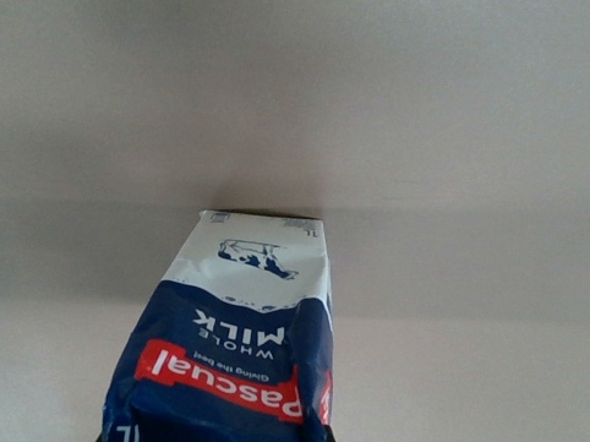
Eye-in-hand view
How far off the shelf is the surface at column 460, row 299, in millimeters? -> 0 millimeters
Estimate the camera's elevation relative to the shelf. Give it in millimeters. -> 255 millimeters
